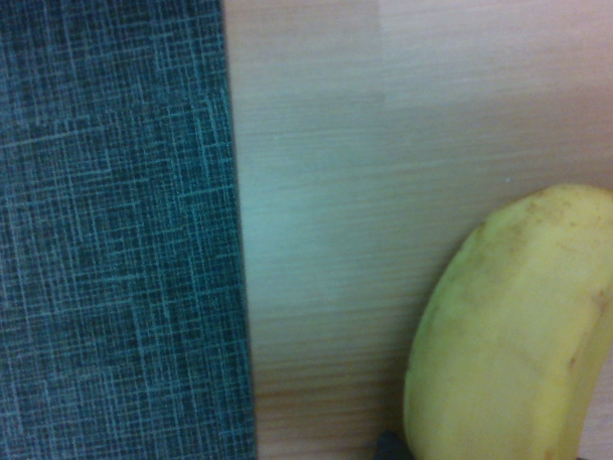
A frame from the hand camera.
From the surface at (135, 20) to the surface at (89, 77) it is 7.2 centimeters.
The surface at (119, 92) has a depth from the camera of 60.9 centimeters.
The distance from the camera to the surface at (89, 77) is 61.2 centimeters.
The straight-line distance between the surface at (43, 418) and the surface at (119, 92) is 33.5 centimeters.
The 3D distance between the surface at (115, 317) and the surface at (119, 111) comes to 20.6 centimeters.
